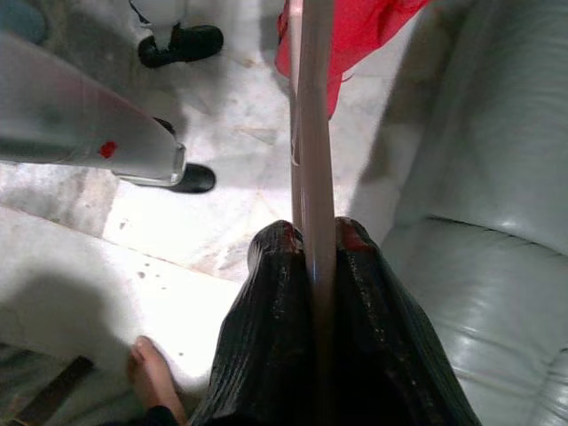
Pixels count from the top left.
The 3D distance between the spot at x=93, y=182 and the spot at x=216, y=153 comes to twenty-seven centimetres.
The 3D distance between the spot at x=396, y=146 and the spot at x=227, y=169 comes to forty centimetres.
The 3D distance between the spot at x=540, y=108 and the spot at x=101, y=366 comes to ninety-four centimetres.
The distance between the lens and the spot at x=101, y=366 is seventy-eight centimetres.
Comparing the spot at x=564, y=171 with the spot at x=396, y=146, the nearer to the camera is the spot at x=564, y=171.
